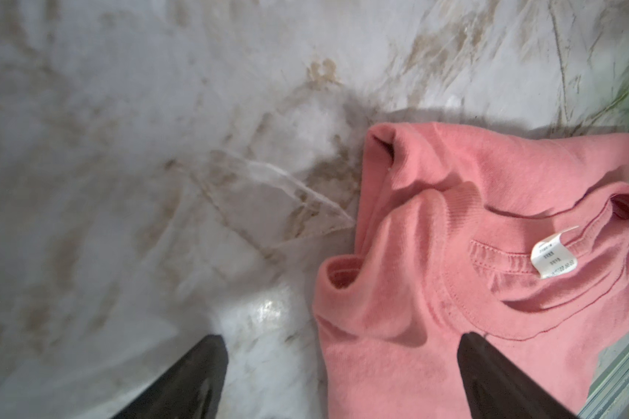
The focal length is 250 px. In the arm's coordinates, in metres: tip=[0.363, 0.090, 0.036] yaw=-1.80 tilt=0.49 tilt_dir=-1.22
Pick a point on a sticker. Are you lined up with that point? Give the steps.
Sticker: at (555, 260)
Spot straight below the gripper: (324, 308)
Gap right in the picture ≈ 0.146 m
Gap up in the picture ≈ 0.003 m
Picture right, in the arm's axes = (cos(yaw), sin(yaw)) = (cos(-1.80), sin(-1.80)) = (-0.227, -0.974)
Picture up, in the arm's axes = (-sin(yaw), cos(yaw)) = (0.974, -0.227)
Move = gap right · picture right + gap up · picture up = 0.146 · (-0.227, -0.974) + 0.003 · (0.974, -0.227) = (-0.030, -0.143) m
Goal = tip + move = (0.363, 0.090) + (-0.030, -0.143) = (0.333, -0.053) m
Length of the move = √((-0.030)² + (-0.143)²) = 0.146 m
Lined up (within 0.02 m)? 0.146 ≥ 0.02, so no
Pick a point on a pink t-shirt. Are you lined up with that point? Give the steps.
Pink t-shirt: at (463, 270)
Spot straight below the gripper: (324, 308)
Gap right in the picture ≈ 0.068 m
Gap up in the picture ≈ 0.013 m
Picture right, in the arm's axes = (cos(yaw), sin(yaw)) = (cos(-1.80), sin(-1.80)) = (-0.227, -0.974)
Picture up, in the arm's axes = (-sin(yaw), cos(yaw)) = (0.974, -0.227)
Move = gap right · picture right + gap up · picture up = 0.068 · (-0.227, -0.974) + 0.013 · (0.974, -0.227) = (-0.003, -0.069) m
Goal = tip + move = (0.363, 0.090) + (-0.003, -0.069) = (0.360, 0.021) m
Length of the move = √((-0.003)² + (-0.069)²) = 0.069 m
Lined up (within 0.02 m)? 0.069 ≥ 0.02, so no
